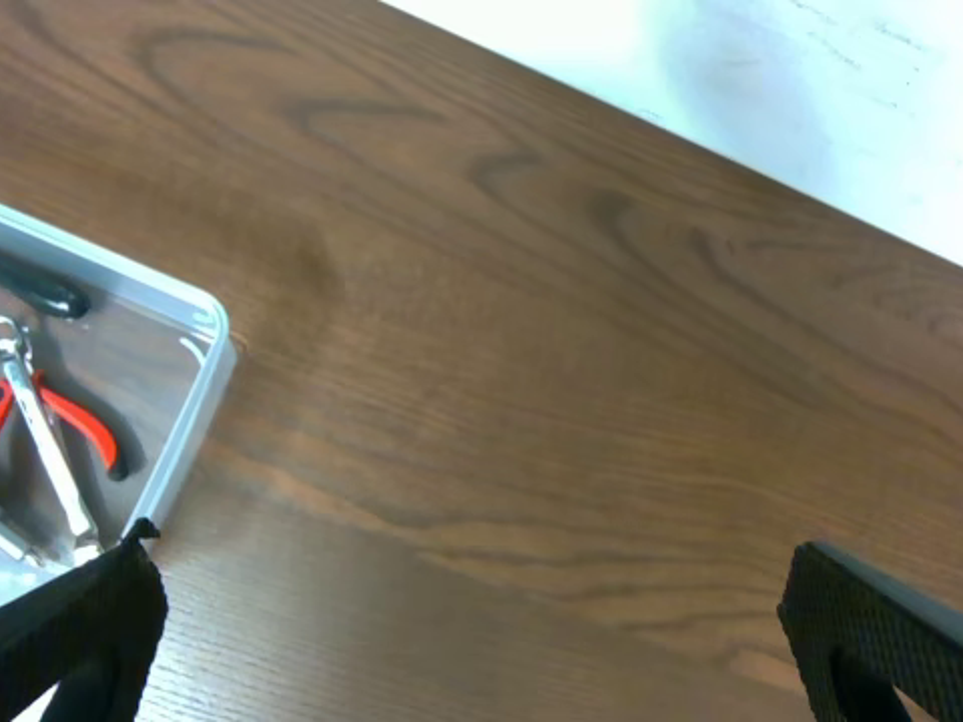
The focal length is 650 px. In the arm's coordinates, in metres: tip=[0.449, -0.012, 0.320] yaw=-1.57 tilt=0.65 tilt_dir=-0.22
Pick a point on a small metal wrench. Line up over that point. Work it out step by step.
Small metal wrench: pixel (7, 333)
Spot straight below the gripper: (380, 516)
Error right in the picture ≈ -0.233 m
Error up in the picture ≈ 0.107 m
Picture right, in the arm's axes = (cos(yaw), sin(yaw)) = (cos(-1.57), sin(-1.57)) = (0.001, -1.000)
Picture up, in the arm's axes = (-sin(yaw), cos(yaw)) = (1.000, 0.001)
Move = error right · picture right + error up · picture up = -0.233 · (0.001, -1.000) + 0.107 · (1.000, 0.001) = (0.107, 0.233) m
New position = tip + move = (0.449, -0.012) + (0.107, 0.233) = (0.556, 0.221) m
Length of the move = √(0.107² + 0.233²) = 0.256 m
Lined up before the move (within 0.02 m)? 0.256 ≥ 0.02, so no
